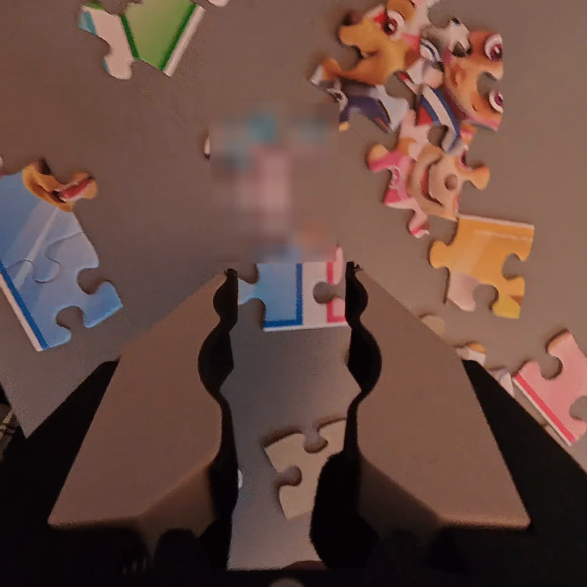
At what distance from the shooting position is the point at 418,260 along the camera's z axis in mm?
181

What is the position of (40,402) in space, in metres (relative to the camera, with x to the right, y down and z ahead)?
(-0.104, 0.046, 0.172)

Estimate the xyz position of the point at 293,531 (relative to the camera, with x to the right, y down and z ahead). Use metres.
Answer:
(0.000, 0.105, 0.179)

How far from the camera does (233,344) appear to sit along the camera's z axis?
177 mm

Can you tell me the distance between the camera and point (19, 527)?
5.9cm

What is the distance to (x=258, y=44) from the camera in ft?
0.58

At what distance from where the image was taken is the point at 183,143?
0.571 ft

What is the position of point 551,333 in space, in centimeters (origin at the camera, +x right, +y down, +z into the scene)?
(11.3, 1.9, 18.5)

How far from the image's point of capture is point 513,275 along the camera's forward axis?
0.18 meters

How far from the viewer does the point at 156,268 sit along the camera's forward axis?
17.4 centimetres

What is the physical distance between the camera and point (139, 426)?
76mm

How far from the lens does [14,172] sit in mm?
171
